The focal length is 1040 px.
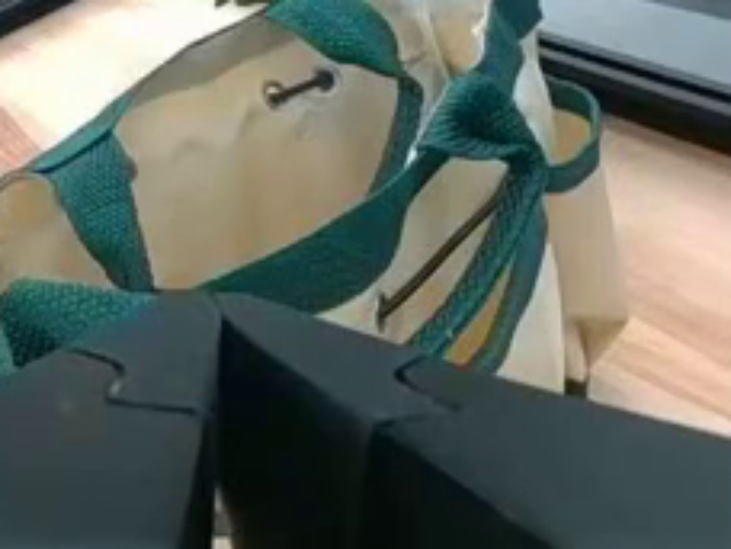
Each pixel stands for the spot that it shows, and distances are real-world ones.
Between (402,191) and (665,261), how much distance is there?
0.215 m

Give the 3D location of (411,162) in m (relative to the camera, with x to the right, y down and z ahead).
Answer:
(0.009, -0.025, 0.236)

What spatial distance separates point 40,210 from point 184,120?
52 millimetres

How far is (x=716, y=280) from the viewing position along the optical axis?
41.1 cm

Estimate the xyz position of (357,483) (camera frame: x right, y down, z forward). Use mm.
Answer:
(-1, 13, 68)

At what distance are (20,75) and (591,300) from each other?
1.526 feet

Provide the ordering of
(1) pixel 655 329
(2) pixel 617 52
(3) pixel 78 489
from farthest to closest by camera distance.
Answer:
1. (2) pixel 617 52
2. (1) pixel 655 329
3. (3) pixel 78 489

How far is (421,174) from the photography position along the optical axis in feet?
0.784

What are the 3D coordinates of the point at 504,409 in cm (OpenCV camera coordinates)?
(0.8, 0.8, 7.0)

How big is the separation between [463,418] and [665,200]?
401mm

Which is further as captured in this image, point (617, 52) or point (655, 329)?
point (617, 52)

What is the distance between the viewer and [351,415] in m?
0.068

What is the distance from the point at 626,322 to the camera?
379 mm

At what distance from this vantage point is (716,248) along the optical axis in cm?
42.4

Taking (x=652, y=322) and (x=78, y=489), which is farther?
(x=652, y=322)

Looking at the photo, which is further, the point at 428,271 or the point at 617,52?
the point at 617,52

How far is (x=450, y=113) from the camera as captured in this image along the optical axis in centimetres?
25.1

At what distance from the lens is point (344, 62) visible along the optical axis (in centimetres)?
31.6

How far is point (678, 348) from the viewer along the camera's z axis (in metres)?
0.387

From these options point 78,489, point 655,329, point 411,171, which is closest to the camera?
point 78,489

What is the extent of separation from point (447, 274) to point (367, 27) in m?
0.097

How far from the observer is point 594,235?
0.339 m

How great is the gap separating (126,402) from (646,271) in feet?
1.224
